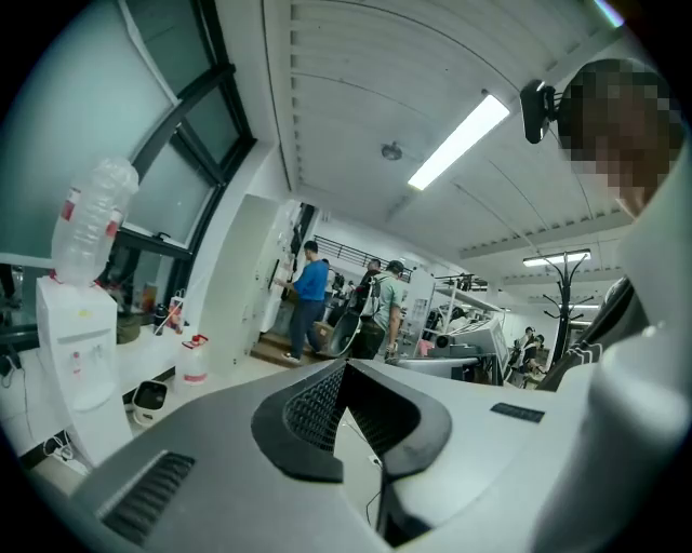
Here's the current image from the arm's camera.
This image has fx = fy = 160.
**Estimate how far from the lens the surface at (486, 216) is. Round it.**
6 ft

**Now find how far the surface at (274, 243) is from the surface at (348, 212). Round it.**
6 ft

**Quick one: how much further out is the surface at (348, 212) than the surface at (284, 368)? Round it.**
3 ft

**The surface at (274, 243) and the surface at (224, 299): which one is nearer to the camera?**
the surface at (224, 299)

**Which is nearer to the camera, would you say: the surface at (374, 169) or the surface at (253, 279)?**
the surface at (253, 279)

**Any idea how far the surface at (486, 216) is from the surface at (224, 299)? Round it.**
11 ft

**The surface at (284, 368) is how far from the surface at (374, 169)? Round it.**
10 ft

